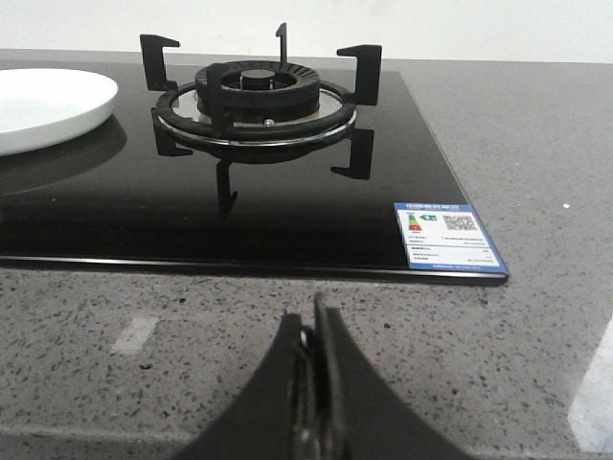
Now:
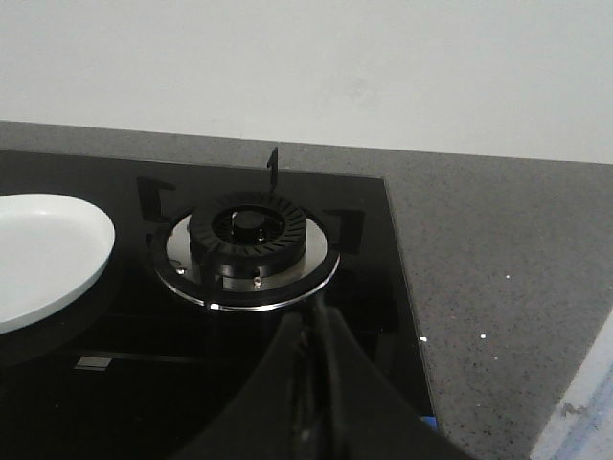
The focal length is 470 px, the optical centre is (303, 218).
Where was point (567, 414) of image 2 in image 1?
out of view
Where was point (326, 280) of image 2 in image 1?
[343, 126]
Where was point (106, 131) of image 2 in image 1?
[112, 52]
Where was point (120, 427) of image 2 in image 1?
[122, 214]
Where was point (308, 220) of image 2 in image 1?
[321, 89]
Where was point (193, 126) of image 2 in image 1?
[200, 43]
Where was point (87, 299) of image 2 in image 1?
[89, 140]
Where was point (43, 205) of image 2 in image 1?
[45, 77]
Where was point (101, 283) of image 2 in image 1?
[104, 130]
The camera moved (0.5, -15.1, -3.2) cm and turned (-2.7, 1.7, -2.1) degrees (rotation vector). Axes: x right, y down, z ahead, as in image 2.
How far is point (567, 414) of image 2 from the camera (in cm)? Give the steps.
Same point in image 1: out of view, so can't triangulate
Depth ≈ 33.8 cm
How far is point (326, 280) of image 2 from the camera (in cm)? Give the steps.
Same point in image 1: (343, 126)
Lens distortion: small
Corrected for the turn = (343, 126) rotated by (2.7, -1.7, 2.1) degrees = (333, 104)
Shift in y = 104 − 280 = -176 px
Pixels from centre = 104 − 218 = -114 px
Depth = (focal length × move down − pixels from centre × move ahead) / shift = (470 × (-15.1) − (-114) × (-3.2)) / (-176) = (-7097 − 364.8) / (-176) = -7461.8 / (-176) = 42.4 cm
